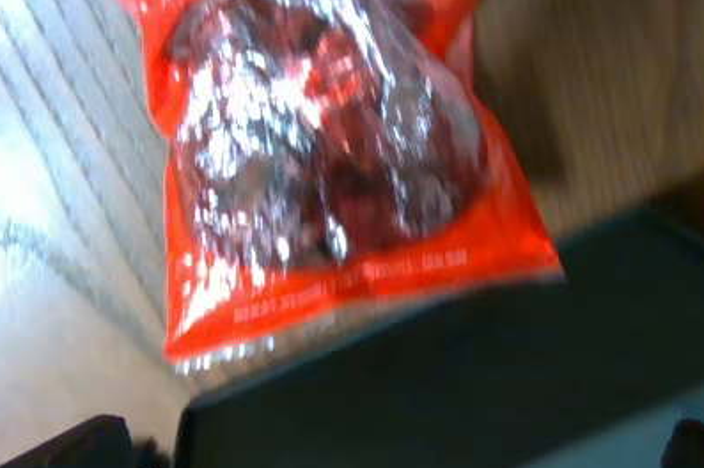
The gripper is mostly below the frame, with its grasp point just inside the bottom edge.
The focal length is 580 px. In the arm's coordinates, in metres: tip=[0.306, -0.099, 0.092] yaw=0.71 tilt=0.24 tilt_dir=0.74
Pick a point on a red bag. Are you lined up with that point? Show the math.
Red bag: at (346, 192)
Spot straight below the gripper: (332, 279)
Error right in the picture: about 0.005 m
Error up in the picture: about 0.022 m
Picture right, in the arm's axes = (cos(yaw), sin(yaw)) = (cos(0.71), sin(0.71)) = (0.758, 0.652)
Picture up, in the arm's axes = (-sin(yaw), cos(yaw)) = (-0.652, 0.758)
Move = error right * picture right + error up * picture up = 0.005 * (0.758, 0.652) + 0.022 * (-0.652, 0.758) = (-0.011, 0.020) m
Target = tip + move = (0.306, -0.099) + (-0.011, 0.020) = (0.295, -0.079) m
Distance to move = sqrt((-0.011)^2 + 0.020^2) = 0.023 m
Lined up (within 0.02 m)? 0.023 >= 0.02, so no
